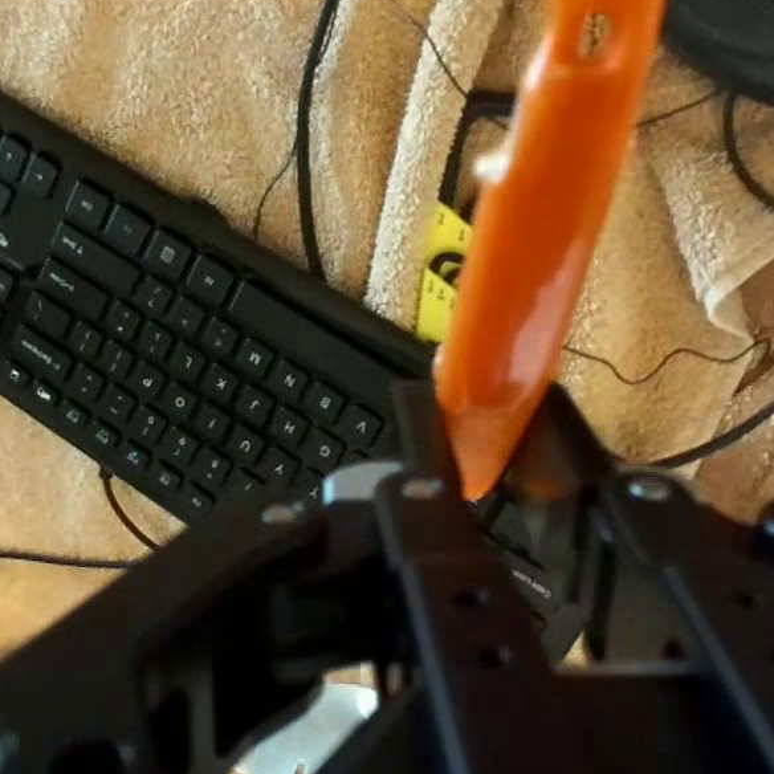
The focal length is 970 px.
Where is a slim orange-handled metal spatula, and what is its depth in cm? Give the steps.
Pixel: (548, 198)
Opposite edges: (478, 188), (603, 227)
Apparent size = √((603 - 478)² + (227 - 188)²) = 131 px
Actual size ≈ 1.8 cm
Depth = focal length × actual size / apparent size = 970 × 1.8 / 131 = 13.3 cm
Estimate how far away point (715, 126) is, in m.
0.37
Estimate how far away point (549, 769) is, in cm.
7.2
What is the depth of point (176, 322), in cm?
44.5
